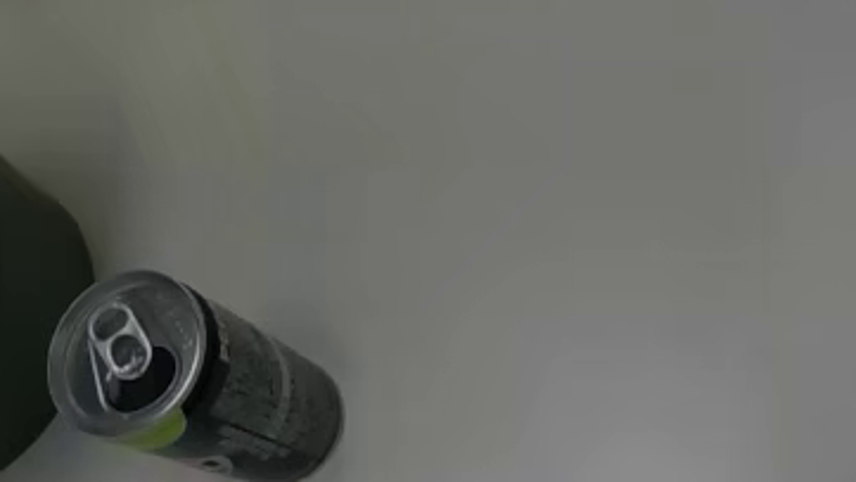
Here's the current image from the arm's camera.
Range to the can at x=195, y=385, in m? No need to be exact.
0.27 m
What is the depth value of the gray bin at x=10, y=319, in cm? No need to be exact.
35 cm
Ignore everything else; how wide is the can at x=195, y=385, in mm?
50 mm
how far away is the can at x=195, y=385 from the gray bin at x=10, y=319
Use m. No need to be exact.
0.13 m
